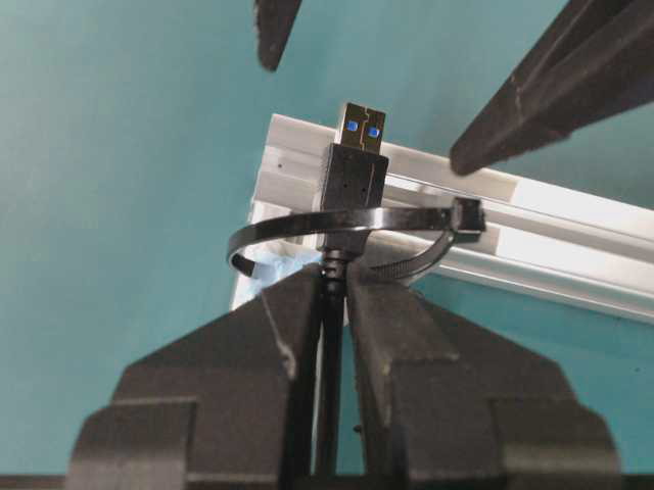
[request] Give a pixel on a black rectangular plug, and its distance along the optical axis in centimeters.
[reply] (x=353, y=174), 14.5 cm
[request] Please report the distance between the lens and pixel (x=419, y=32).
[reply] 24.2 cm.
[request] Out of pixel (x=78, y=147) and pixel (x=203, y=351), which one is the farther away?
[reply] Pixel (x=78, y=147).
